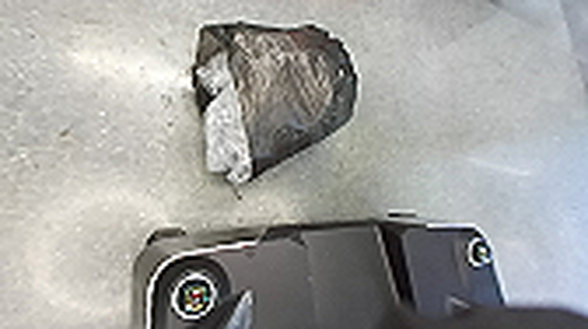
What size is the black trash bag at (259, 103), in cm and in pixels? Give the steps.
Physical span: about 34.5 cm
Edges: (197, 103), (351, 103)
Span in the image = 351 - 197 = 154 px
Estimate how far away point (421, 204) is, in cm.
100.8
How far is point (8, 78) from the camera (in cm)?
61.2
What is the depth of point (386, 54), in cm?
105.2
